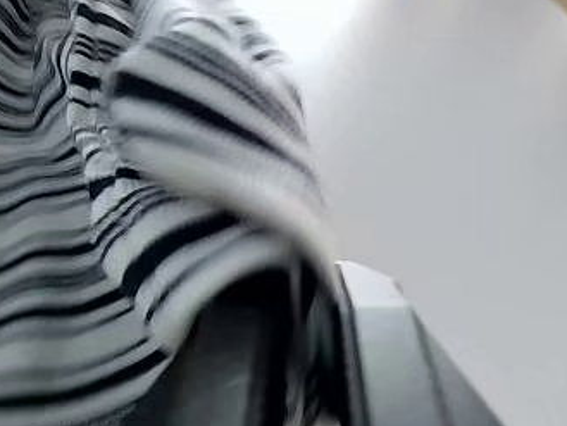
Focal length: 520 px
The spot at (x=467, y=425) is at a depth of 0.06 m.
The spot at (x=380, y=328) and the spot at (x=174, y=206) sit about 0.04 m from each other.
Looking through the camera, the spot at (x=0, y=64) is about 0.21 m away.
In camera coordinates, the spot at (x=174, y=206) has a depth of 0.08 m.
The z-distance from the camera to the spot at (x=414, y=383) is 0.06 m.
